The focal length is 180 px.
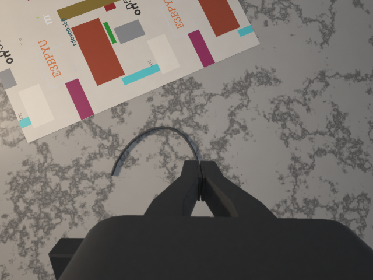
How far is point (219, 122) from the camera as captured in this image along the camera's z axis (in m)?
0.212

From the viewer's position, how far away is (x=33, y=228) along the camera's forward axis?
0.188 meters

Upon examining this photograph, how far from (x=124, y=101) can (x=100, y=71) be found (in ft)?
0.150

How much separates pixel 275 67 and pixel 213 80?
0.083 metres

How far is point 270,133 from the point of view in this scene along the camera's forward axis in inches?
8.47

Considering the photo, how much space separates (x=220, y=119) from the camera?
212mm

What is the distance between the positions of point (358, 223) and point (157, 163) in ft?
0.831

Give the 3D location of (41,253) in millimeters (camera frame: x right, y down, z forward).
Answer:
(-153, 119, 186)

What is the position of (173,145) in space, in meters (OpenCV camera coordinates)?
(-0.015, 0.006, 0.206)

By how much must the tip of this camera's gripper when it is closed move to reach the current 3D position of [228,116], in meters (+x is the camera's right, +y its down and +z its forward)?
(0.043, -0.047, 0.106)

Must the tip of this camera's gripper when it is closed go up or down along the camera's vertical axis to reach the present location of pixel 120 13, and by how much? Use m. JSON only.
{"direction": "up", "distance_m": 0.172}

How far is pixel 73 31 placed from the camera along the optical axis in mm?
208

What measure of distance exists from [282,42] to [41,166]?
0.322m

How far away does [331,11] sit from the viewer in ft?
0.772

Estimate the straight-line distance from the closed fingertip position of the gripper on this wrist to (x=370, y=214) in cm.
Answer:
25.3

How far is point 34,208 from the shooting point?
18.9cm

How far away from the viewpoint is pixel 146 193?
199 mm

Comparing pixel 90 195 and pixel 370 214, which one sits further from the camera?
pixel 370 214

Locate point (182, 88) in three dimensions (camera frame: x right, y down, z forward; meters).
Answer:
(-0.005, -0.061, 0.212)

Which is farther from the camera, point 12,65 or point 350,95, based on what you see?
point 350,95

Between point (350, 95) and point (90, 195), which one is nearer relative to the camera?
point (90, 195)

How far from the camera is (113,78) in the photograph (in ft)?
0.679

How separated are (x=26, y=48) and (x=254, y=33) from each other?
273 millimetres

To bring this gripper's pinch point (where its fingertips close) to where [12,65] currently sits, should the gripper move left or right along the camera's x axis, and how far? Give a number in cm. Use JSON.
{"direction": "left", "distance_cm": 20.4}

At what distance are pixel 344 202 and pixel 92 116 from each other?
316 mm
